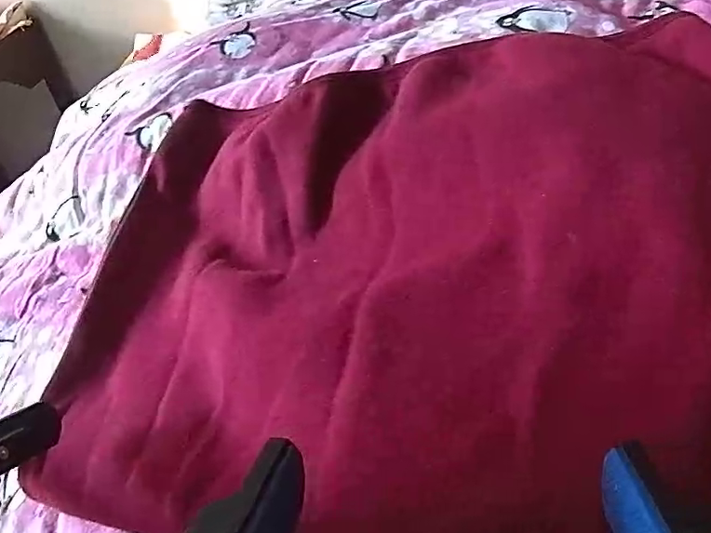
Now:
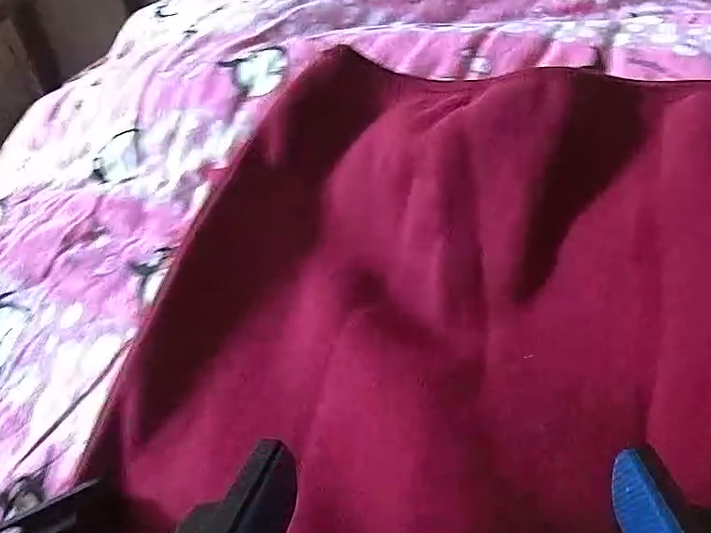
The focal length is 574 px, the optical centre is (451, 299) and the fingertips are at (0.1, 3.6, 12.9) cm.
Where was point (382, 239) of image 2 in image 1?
[230, 222]
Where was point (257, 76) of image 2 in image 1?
[153, 137]
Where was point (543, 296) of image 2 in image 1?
[325, 230]
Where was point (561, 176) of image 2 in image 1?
[326, 149]
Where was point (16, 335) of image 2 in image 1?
[5, 359]
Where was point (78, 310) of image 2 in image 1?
[49, 329]
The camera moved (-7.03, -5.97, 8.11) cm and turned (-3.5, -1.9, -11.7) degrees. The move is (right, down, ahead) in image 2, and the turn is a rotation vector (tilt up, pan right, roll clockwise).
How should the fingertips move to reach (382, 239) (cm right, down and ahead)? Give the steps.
Same point in image 1: (230, 222)
Lens distortion: too large to triangulate
Estimated depth ≈ 20.4 cm
Right of the camera = (x − centre x) × depth / focal length = (382 − 451) × 20.4 / 574 = -2.5 cm
Down from the camera = (y − centre y) × depth / focal length = (239 − 299) × 20.4 / 574 = -2.1 cm
From the fingertips = (right, down, depth) − fingertips = (-2.5, -2.1, 20.4) − (0.1, 3.6, 12.9) = (-2.6, -5.7, 7.5) cm
Between the fingers? no
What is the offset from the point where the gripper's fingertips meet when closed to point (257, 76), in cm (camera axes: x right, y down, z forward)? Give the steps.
Same point in image 1: (153, 137)
Lens distortion: too large to triangulate
Estimated depth ≈ 29.2 cm
Right of the camera ≈ -10.9 cm
Down from the camera ≈ -12.5 cm
From the fingertips = (right, down, depth) − fingertips = (-10.9, -12.5, 29.2) − (0.1, 3.6, 12.9) = (-11.0, -16.1, 16.3) cm
Between the fingers? no
